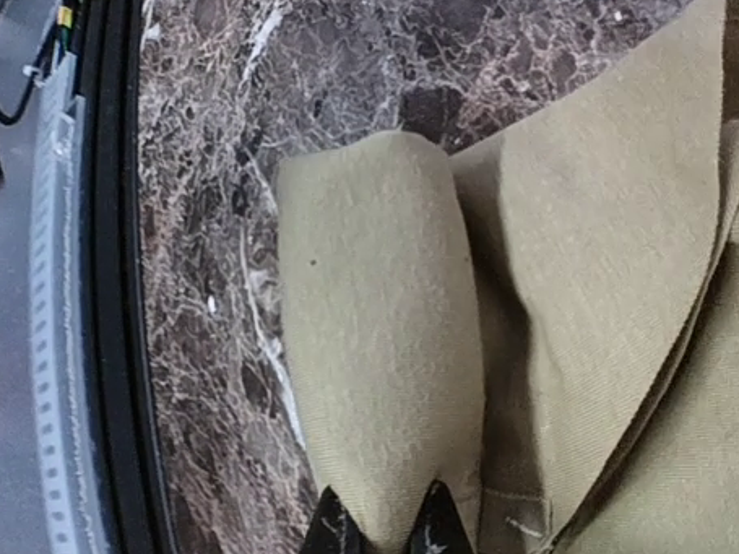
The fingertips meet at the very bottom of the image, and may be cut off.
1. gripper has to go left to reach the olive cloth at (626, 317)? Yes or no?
no
